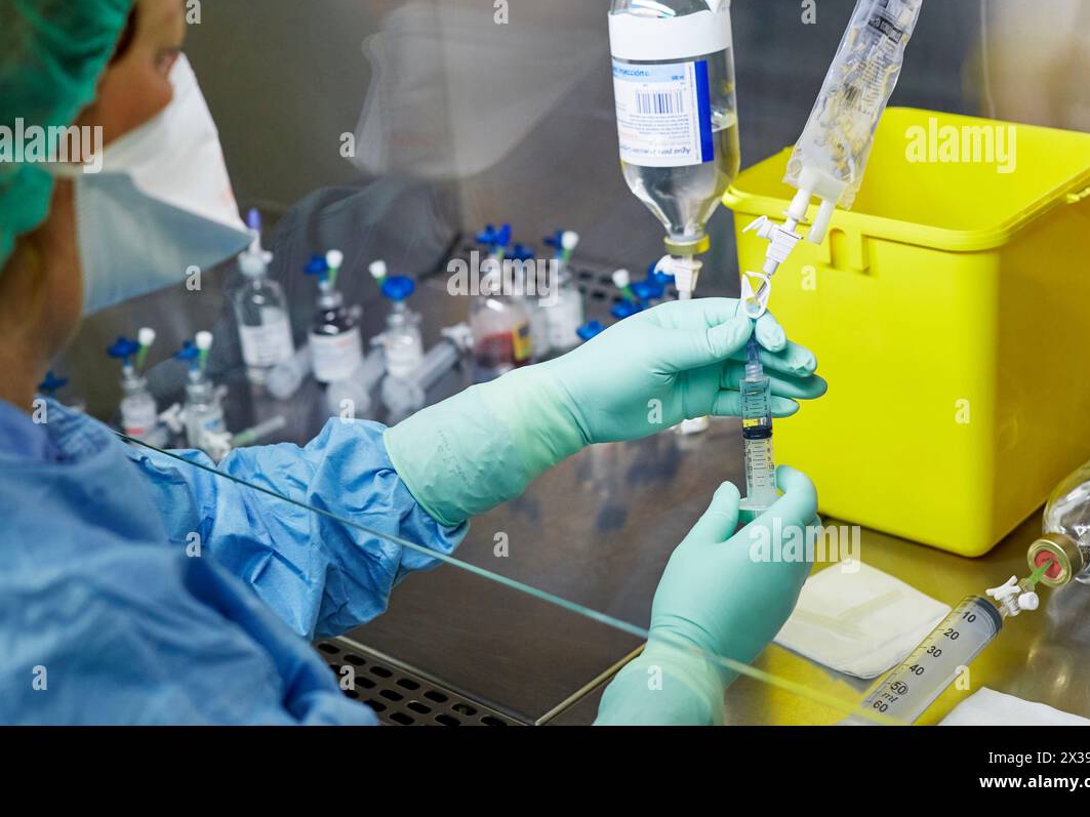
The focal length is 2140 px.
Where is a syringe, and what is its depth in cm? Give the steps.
Pixel: (946, 652)
Opposite edges: (848, 724), (1045, 564)
Size in pixels = sqrt((1045 - 848)^2 + (724 - 564)^2) = 254 px
Actual size ≈ 14.9 cm
Depth = focal length * actual size / size in pixels = 2140 * 14.9 / 254 = 125.5 cm
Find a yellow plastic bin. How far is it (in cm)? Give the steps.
Pixel: (947, 324)
Opposite edges: (912, 536), (983, 120)
Size in pixels = sqrt((983 - 912)^2 + (536 - 120)^2) = 422 px
Actual size ≈ 26.8 cm
Depth = focal length * actual size / size in pixels = 2140 * 26.8 / 422 = 135.9 cm
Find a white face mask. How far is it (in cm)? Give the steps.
Pixel: (159, 204)
Opposite edges: (111, 305), (196, 76)
Size in pixels = sqrt((196 - 111)^2 + (305 - 76)^2) = 244 px
Actual size ≈ 12.9 cm
Depth = focal length * actual size / size in pixels = 2140 * 12.9 / 244 = 113.1 cm
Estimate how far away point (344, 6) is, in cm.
161.3
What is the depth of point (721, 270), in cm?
161.7
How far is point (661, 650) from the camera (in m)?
1.100
